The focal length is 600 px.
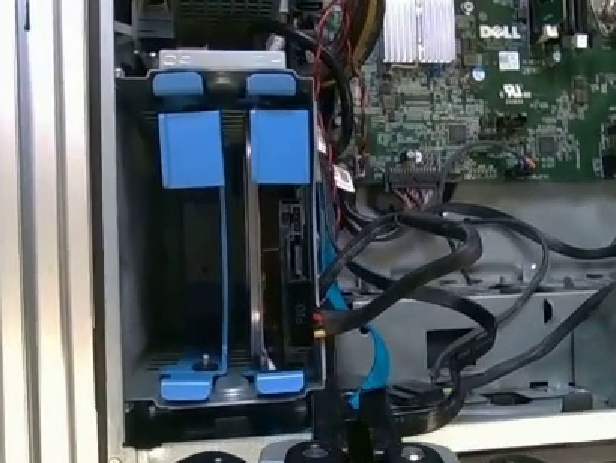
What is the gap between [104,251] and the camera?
0.189m

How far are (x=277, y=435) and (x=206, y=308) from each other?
0.154 m

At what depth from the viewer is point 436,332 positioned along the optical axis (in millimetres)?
273

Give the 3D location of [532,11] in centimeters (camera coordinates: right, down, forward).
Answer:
(13.8, -13.5, 36.5)

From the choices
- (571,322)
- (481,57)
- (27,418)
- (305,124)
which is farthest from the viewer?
(481,57)

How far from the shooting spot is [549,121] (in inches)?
14.53

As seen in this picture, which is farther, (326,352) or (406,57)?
(406,57)

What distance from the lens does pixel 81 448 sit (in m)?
0.337

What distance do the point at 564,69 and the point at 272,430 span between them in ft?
0.972

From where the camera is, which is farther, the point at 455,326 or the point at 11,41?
the point at 11,41

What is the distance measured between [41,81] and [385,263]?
23.0 centimetres

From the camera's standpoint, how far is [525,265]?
1.222 feet

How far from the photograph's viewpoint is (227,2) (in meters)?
0.284

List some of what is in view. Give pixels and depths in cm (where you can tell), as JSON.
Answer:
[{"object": "disk", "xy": [256, 271], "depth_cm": 21.3}, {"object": "blue flat wire", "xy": [380, 361]}]

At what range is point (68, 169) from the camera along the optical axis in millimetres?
344

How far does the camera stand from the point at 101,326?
0.189 m

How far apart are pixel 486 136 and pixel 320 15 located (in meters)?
0.123

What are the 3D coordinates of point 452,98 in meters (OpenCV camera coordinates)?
(0.087, -0.080, 0.360)
